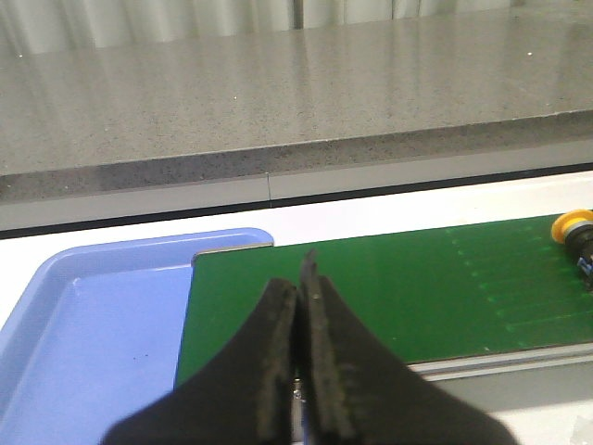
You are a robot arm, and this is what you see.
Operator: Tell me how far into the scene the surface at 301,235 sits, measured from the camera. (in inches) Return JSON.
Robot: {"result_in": 22.1}
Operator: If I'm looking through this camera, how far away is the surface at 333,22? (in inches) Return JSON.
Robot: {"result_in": 40.5}
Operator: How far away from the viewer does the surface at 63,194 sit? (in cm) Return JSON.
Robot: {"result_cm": 57.4}
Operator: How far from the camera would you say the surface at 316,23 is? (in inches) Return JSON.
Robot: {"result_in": 40.4}
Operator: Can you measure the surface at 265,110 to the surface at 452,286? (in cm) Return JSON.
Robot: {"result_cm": 38.8}
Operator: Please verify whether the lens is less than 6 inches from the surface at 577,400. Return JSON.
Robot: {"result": false}
